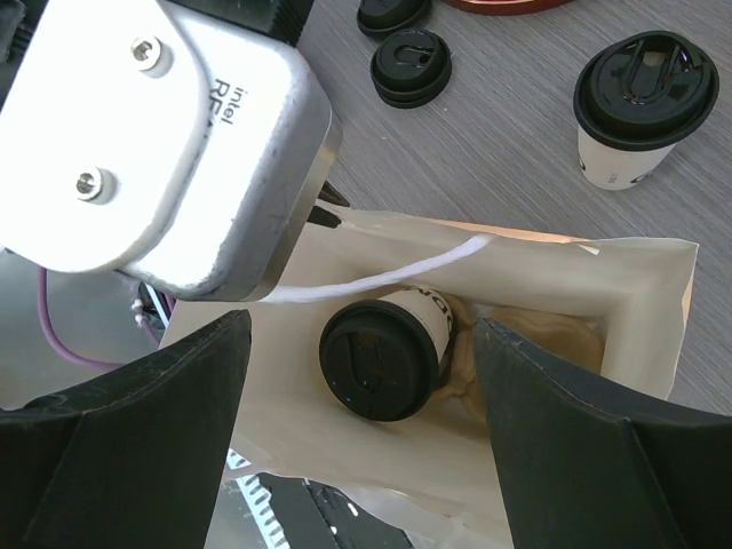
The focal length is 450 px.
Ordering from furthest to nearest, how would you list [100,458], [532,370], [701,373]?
1. [701,373]
2. [532,370]
3. [100,458]

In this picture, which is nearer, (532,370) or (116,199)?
(116,199)

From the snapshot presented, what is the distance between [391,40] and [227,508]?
53.3 centimetres

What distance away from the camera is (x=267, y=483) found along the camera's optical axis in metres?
0.45

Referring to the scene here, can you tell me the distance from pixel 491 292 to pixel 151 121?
0.31m

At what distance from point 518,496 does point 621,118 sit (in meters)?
0.29

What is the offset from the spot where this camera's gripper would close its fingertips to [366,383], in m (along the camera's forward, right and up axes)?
(0.158, 0.002, -0.057)

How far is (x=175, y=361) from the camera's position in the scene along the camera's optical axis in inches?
3.92

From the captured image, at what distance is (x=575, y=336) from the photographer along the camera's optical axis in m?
0.35

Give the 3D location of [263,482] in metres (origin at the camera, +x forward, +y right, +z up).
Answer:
(0.454, -0.106, -0.212)

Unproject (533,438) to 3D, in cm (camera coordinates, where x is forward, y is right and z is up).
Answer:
(9.7, 3.6, -3.6)

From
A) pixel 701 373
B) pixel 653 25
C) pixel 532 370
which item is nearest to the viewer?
pixel 532 370

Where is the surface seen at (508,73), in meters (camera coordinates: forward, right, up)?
(0.474, 0.150, 0.213)

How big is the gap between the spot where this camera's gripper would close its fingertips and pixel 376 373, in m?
0.16

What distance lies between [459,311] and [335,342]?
0.13 m

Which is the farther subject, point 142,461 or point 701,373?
point 701,373

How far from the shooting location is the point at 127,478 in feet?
0.25

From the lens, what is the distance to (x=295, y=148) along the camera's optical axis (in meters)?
0.07

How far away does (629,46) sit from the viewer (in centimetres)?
31.6

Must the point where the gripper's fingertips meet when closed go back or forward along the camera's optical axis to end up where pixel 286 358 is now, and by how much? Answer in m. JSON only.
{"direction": "forward", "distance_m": 0.162}

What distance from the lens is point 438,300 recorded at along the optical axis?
0.37 meters

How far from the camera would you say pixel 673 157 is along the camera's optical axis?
0.40m

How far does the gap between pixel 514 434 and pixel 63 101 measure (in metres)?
0.11

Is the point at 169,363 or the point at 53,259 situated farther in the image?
the point at 169,363

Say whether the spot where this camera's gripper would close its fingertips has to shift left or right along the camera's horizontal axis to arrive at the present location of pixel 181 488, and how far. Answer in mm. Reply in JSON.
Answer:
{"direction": "left", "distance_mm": 38}

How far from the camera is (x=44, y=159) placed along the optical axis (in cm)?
6.9
